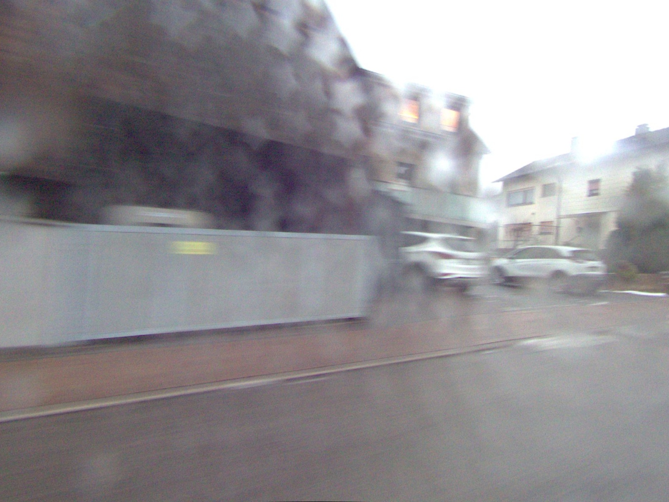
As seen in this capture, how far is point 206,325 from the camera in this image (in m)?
6.74

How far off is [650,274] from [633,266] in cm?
113

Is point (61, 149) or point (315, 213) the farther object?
point (315, 213)

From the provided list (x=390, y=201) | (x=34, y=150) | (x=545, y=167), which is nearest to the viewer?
(x=34, y=150)

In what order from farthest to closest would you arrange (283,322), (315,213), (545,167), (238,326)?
(545,167) > (315,213) > (283,322) > (238,326)

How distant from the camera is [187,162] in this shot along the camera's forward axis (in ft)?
37.6

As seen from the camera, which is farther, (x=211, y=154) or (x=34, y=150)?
(x=211, y=154)

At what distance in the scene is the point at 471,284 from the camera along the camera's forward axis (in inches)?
456

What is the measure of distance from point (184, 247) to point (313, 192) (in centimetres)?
482

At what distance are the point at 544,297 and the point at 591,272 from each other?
10.5 feet

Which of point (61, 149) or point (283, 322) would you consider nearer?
point (61, 149)

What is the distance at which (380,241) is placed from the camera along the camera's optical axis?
9.62 metres

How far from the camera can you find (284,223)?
38.8 ft

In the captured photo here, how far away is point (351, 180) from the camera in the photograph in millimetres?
8897

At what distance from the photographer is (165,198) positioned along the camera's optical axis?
1130 centimetres

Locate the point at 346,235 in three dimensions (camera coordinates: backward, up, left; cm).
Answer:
(-823, 29, -24)

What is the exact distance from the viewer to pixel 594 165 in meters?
27.2

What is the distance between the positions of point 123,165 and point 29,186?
2164 millimetres

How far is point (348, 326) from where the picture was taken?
8.06 m

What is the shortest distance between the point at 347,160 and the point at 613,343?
593 cm

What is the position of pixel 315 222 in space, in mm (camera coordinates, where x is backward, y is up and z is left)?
(-10433, 699, 493)

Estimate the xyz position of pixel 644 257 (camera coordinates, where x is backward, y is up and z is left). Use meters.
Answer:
(-16.89, -0.23, -12.38)

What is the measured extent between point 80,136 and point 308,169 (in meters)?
5.70
